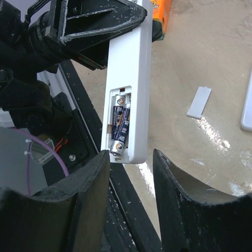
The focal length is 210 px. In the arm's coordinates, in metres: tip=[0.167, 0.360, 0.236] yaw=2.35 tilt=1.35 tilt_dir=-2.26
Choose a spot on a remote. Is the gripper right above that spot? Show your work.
Remote: pixel (133, 63)
Going straight down, the gripper lands at: (134, 157)
Offset right in the picture ≈ 0.007 m
Offset up in the picture ≈ 0.073 m
Picture right, in the arm's axes = (cos(yaw), sin(yaw)) = (cos(2.35), sin(2.35)) = (-0.703, 0.711)
Picture up, in the arm's axes = (-sin(yaw), cos(yaw)) = (-0.711, -0.703)
Move = offset right * picture right + offset up * picture up = 0.007 * (-0.703, 0.711) + 0.073 * (-0.711, -0.703) = (-0.057, -0.046) m
New position = tip + move = (0.167, 0.360) + (-0.057, -0.046) = (0.110, 0.314) m
Distance to move = sqrt((-0.057)^2 + (-0.046)^2) = 0.073 m
Lined up (within 0.02 m)? 0.073 >= 0.02, so no
